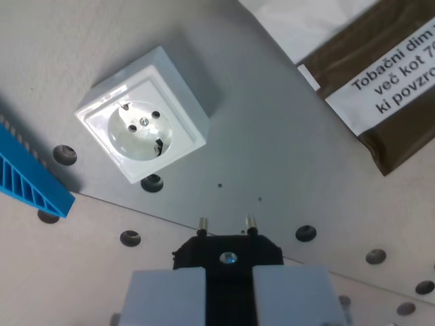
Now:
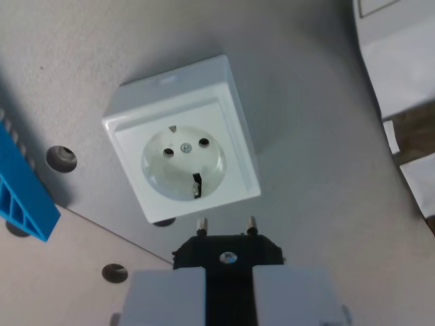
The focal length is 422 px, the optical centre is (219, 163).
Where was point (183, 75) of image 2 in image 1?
[130, 67]
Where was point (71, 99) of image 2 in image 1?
[59, 107]
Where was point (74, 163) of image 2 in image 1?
[75, 156]
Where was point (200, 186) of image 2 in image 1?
[160, 147]
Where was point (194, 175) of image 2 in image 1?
[156, 141]
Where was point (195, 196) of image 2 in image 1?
[157, 155]
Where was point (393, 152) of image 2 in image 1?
[316, 89]
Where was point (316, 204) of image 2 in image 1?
[270, 147]
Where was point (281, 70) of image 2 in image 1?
[206, 46]
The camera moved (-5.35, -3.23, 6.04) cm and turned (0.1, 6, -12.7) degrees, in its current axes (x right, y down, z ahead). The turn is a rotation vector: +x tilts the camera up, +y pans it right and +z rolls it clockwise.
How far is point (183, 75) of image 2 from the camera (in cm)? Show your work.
In image 1: (130, 67)
Lens distortion: small
With the camera's turn undone = (130, 67) rotated by (-0.1, -6, 12.7) degrees = (107, 43)
Shift in x = 107 − 183 = -76 px
Pixels from centre = 107 − 219 = -112 px
Depth = (focal length × move right − pixels from centre × move ahead) / shift = (422 × (-5.35) − (-112) × 6.04) / (-76) = (-2257.7 − (-676.48)) / (-76) = -1581.22 / (-76) = 20.8 cm
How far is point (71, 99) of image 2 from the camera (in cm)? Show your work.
In image 1: (59, 107)
Lens distortion: small
With the camera's turn undone = (59, 107) rotated by (-0.1, -6, 12.7) degrees = (24, 65)
Shift in x = 24 − 71 = -47 px
Pixels from centre = 24 − 219 = -195 px
Depth = (focal length × move right − pixels from centre × move ahead) / shift = (422 × (-5.35) − (-195) × 6.04) / (-47) = (-2257.7 − (-1177.8)) / (-47) = -1079.9 / (-47) = 23.0 cm
